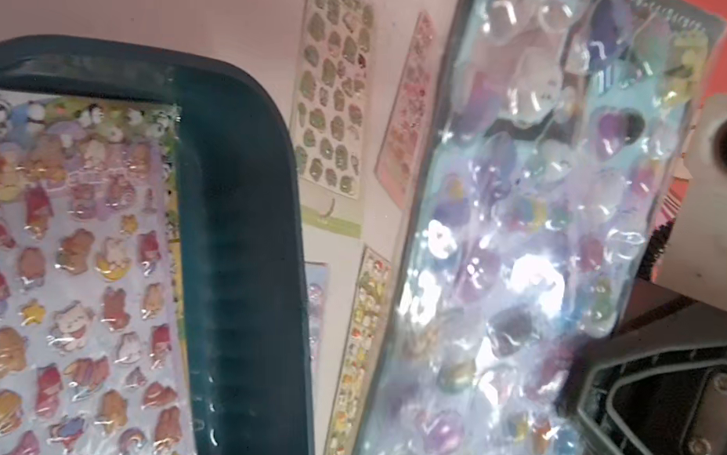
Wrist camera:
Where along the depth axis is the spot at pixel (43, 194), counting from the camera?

20.8 centimetres

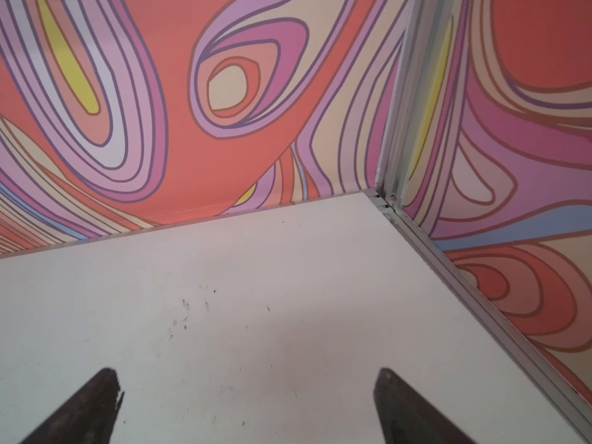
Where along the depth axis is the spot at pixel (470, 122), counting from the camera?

35.1 centimetres

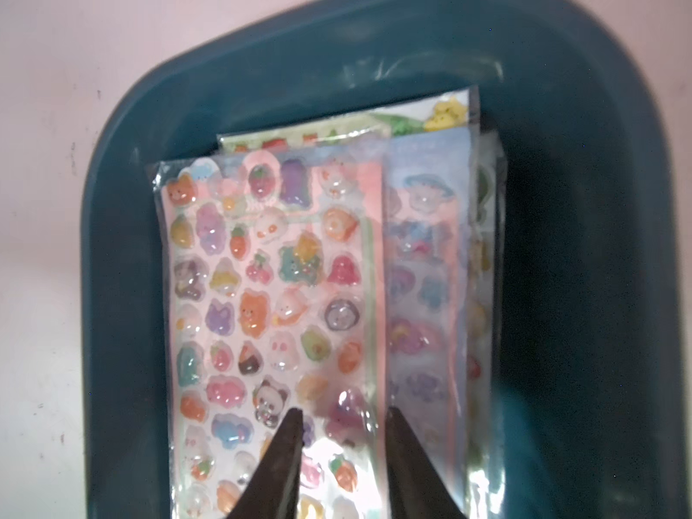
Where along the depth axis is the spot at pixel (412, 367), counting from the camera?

10.6 centimetres

